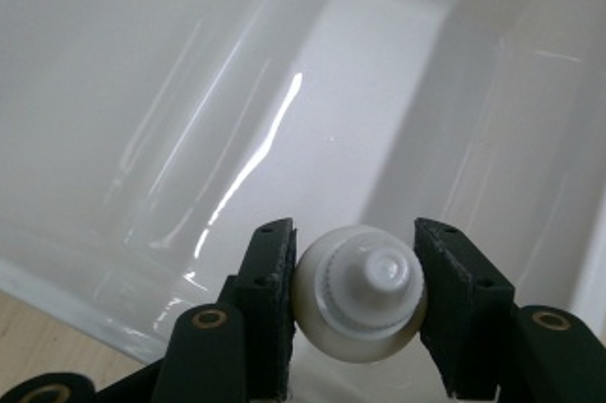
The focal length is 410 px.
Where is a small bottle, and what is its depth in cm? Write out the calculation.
Pixel: (359, 300)
Opposite edges: (293, 294), (423, 294)
Size in the image = 423 - 293 = 130 px
Physical size ≈ 2.8 cm
Depth = focal length * physical size / size in the image = 410 * 2.8 / 130 = 8.8 cm
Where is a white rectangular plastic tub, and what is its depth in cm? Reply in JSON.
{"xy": [143, 126], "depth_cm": 21.6}
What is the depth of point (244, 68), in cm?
24.0
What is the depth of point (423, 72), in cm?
24.0
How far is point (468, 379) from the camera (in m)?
0.079
